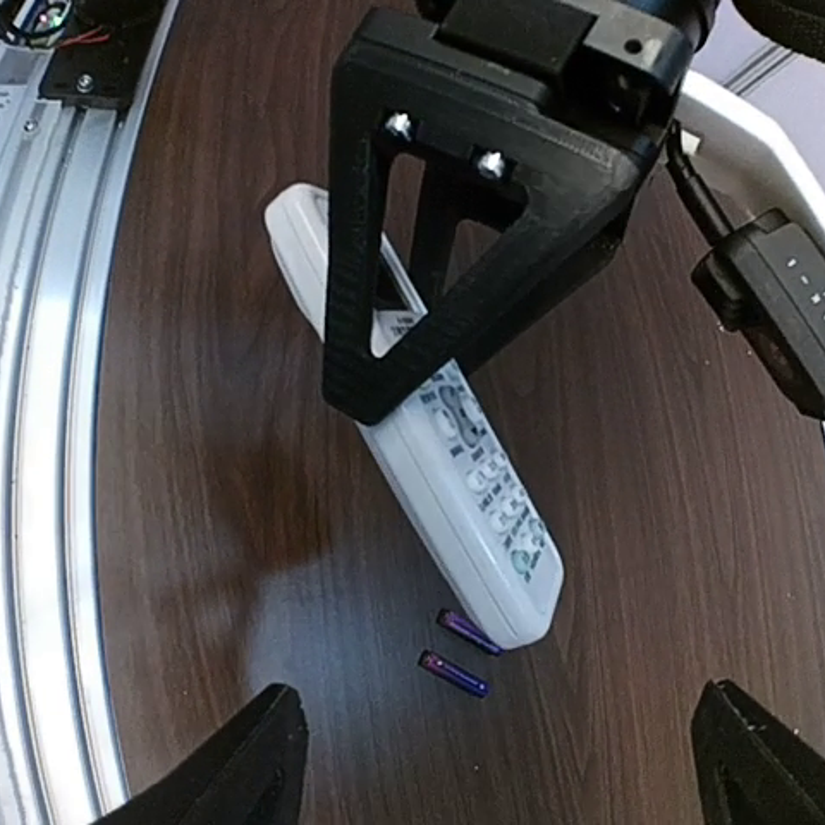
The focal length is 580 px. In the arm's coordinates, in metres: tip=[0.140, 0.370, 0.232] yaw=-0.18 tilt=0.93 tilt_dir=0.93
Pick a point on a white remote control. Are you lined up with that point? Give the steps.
White remote control: pixel (439, 454)
Going straight down, the gripper lands at: (281, 659)
Error right in the picture ~ -0.001 m
Error up in the picture ~ 0.057 m
Picture right, in the arm's axes = (cos(yaw), sin(yaw)) = (cos(-0.18), sin(-0.18)) = (0.984, -0.179)
Picture up, in the arm's axes = (-sin(yaw), cos(yaw)) = (0.179, 0.984)
Move = error right * picture right + error up * picture up = -0.001 * (0.984, -0.179) + 0.057 * (0.179, 0.984) = (0.009, 0.056) m
New position = tip + move = (0.140, 0.370) + (0.009, 0.056) = (0.149, 0.426) m
Length of the move = sqrt(0.009**2 + 0.056**2) = 0.057 m
Lined up (within 0.02 m)? 0.057 >= 0.02, so no
